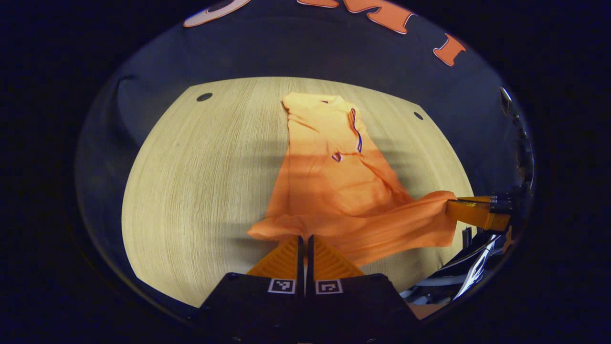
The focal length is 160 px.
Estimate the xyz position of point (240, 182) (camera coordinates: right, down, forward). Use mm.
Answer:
(-108, 12, 237)

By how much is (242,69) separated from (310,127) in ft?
1.309

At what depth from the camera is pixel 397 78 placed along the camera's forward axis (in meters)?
0.435

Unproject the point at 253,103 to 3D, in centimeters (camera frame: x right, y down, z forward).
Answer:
(-14.3, -22.4, 35.8)

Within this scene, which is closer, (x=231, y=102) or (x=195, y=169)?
(x=195, y=169)

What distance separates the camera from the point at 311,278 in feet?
0.258

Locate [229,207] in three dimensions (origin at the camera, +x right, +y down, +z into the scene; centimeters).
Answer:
(-11.8, 5.5, 21.2)

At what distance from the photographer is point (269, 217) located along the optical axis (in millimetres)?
213

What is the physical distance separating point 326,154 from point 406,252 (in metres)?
0.266

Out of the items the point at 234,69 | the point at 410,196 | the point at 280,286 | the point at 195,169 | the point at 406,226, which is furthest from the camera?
the point at 234,69

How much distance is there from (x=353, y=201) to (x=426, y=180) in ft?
0.790

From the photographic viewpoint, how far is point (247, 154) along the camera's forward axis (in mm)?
267

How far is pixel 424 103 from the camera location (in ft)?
1.861

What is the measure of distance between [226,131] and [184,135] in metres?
0.120

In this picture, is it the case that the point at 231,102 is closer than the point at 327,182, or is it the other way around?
the point at 327,182

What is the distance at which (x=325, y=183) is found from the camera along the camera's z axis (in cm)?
25.4

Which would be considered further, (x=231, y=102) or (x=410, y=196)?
(x=231, y=102)

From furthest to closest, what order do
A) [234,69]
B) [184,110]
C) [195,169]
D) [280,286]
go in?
[234,69]
[184,110]
[195,169]
[280,286]

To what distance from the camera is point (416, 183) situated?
0.966 feet

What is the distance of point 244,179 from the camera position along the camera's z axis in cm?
24.0

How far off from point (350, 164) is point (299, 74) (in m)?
0.454

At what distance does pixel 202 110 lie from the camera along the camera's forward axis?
324 mm

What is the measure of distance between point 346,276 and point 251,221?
168 mm
